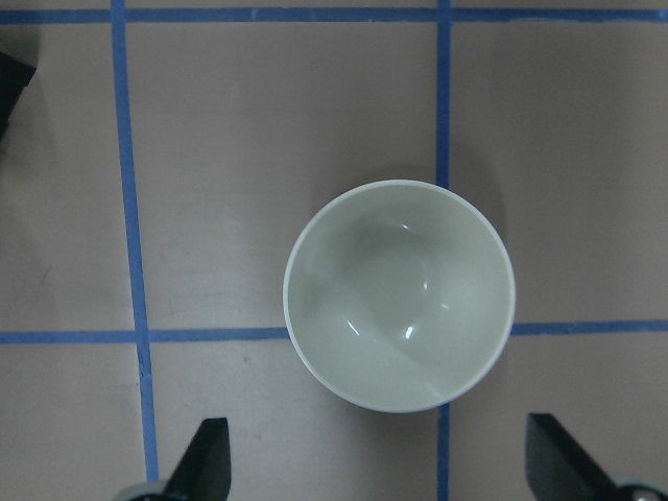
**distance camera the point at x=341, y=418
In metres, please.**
It's 0.397 meters away.

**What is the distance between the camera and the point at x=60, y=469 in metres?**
The camera is 0.395 meters from the point at x=60, y=469.

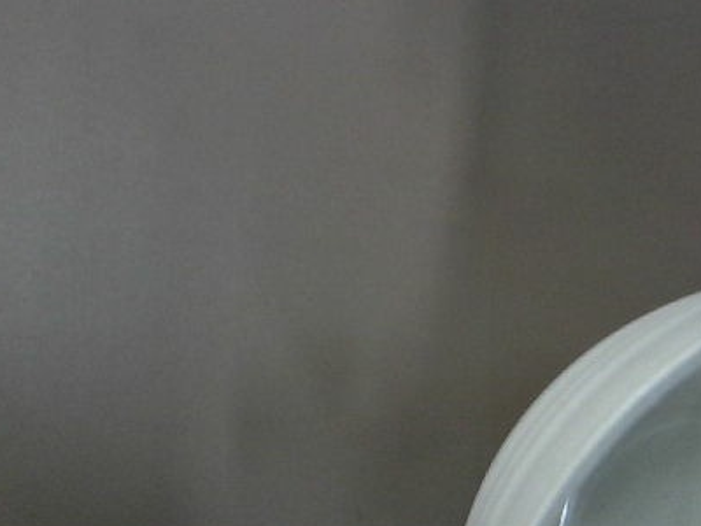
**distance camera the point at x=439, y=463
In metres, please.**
It's 0.188 meters away.

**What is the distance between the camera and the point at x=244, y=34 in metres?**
The camera is 0.169 meters from the point at x=244, y=34.

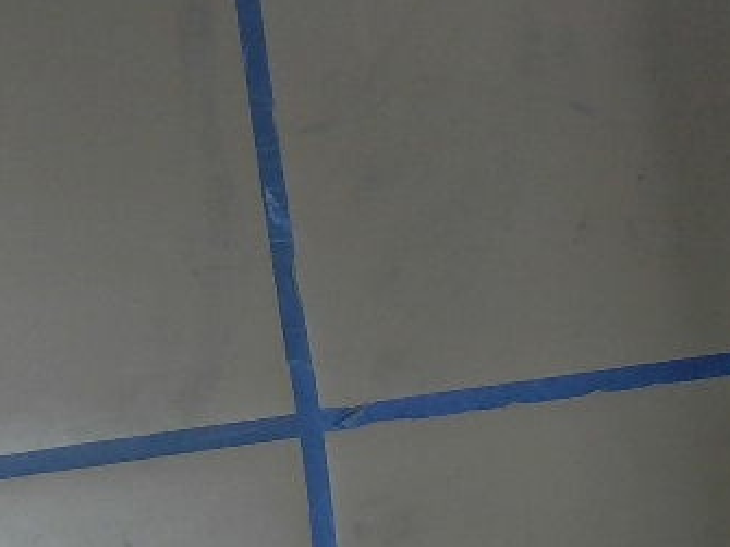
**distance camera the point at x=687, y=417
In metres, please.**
It's 0.422 meters away.

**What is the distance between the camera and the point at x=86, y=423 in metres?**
The camera is 0.419 meters from the point at x=86, y=423.

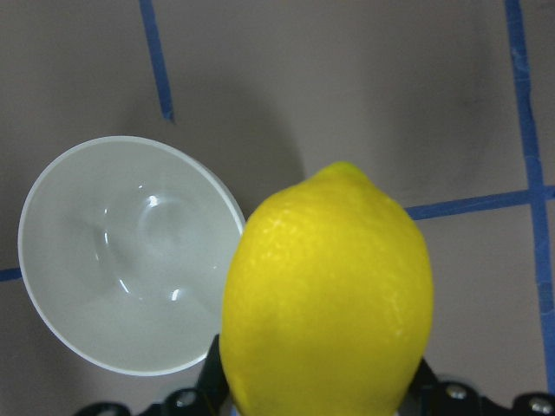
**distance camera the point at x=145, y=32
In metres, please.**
It's 0.292 meters away.

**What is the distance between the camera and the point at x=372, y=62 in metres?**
The camera is 0.273 meters from the point at x=372, y=62.

